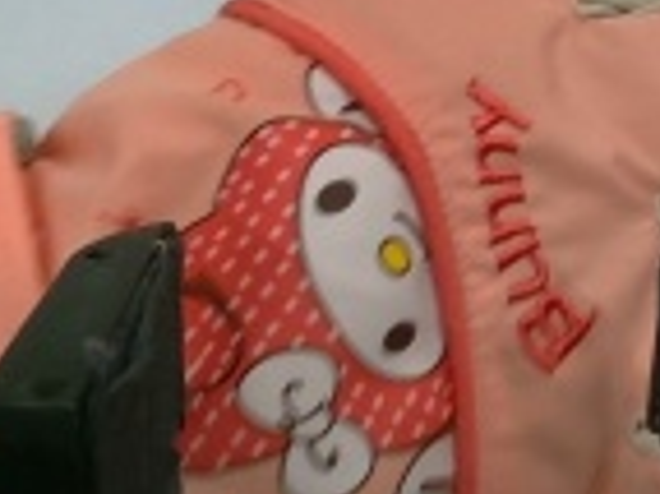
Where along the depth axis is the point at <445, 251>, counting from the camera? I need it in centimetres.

The point at <445, 251> sits about 11.5 cm away.

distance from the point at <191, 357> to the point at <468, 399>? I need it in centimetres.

About 3.1 cm apart.

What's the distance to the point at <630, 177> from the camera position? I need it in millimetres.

Maybe 123 mm.

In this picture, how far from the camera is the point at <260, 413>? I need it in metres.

0.109 m, roughly.

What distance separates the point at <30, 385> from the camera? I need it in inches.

About 2.7 in.

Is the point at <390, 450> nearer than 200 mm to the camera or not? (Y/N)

Y

